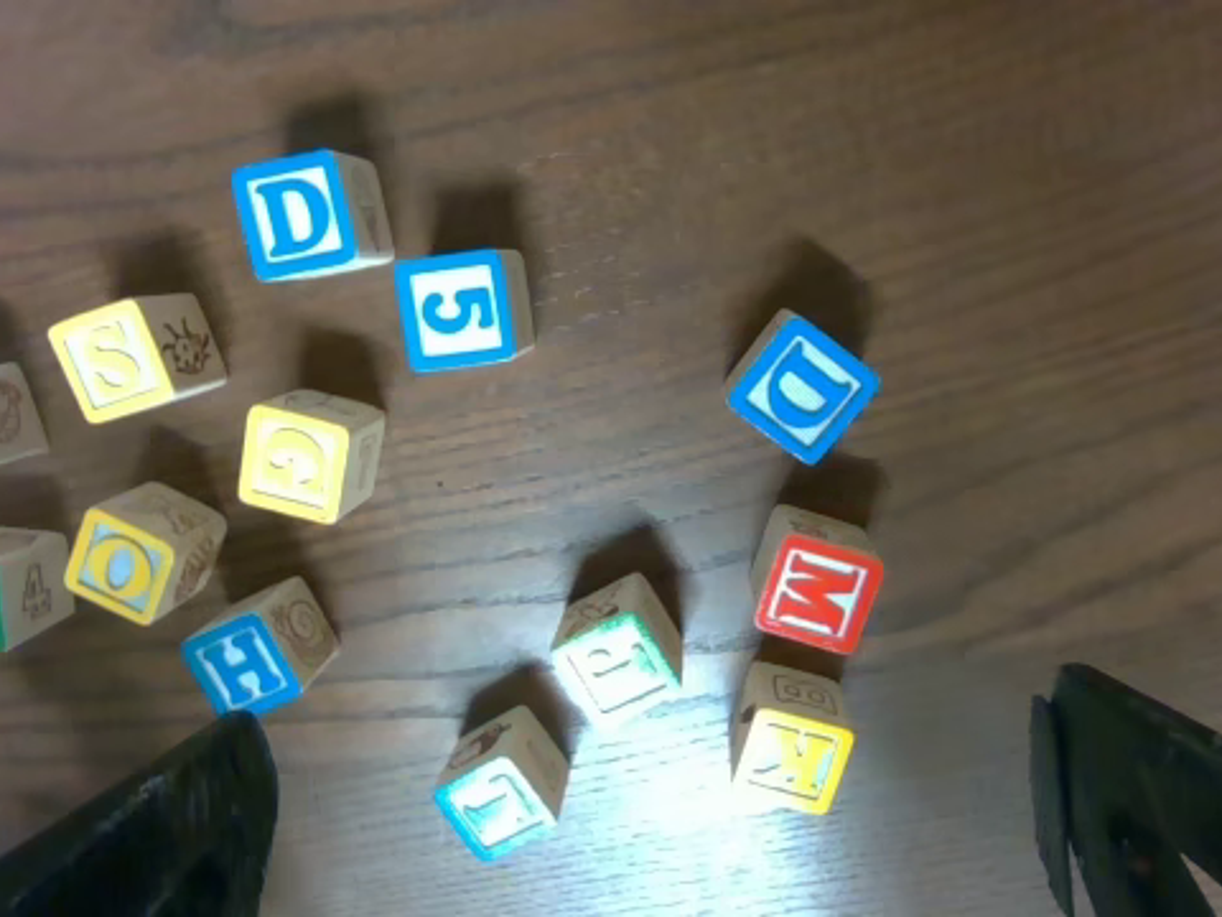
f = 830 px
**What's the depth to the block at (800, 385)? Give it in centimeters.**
roughly 22.1 cm

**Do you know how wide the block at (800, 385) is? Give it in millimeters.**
roughly 33 mm

